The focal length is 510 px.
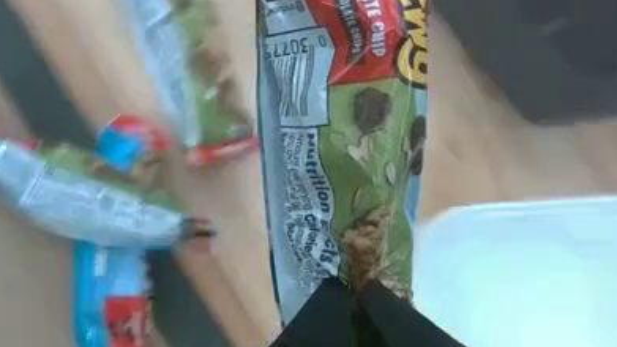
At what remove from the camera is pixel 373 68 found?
96mm

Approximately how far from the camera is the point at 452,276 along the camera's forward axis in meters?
0.27

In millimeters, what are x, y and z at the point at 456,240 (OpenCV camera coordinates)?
(79, 36, 275)

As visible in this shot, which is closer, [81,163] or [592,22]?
[81,163]

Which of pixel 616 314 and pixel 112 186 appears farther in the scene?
pixel 616 314

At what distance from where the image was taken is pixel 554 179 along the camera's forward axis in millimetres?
294

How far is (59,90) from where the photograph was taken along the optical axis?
25.1cm

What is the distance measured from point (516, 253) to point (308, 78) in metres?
0.22

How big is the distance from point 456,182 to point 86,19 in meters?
0.21

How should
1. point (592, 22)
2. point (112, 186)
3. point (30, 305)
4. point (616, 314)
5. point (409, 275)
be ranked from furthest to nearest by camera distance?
point (592, 22)
point (616, 314)
point (30, 305)
point (112, 186)
point (409, 275)

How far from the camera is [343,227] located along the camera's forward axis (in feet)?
0.33

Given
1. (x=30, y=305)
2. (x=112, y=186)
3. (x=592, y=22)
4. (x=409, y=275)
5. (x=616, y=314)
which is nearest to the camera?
(x=409, y=275)

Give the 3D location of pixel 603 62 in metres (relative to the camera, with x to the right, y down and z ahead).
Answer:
(0.172, -0.065, 0.307)

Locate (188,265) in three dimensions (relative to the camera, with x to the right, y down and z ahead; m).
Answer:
(-0.060, 0.046, 0.251)

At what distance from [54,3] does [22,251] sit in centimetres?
12.3

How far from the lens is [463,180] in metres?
0.28

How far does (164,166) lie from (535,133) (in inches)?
8.09

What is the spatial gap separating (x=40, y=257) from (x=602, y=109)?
27.5cm

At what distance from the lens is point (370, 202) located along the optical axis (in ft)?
0.32

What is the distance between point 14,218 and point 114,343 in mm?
79

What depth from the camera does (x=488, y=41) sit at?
11.20 inches

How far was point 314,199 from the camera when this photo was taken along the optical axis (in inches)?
4.05

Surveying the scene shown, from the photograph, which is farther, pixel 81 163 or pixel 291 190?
pixel 81 163
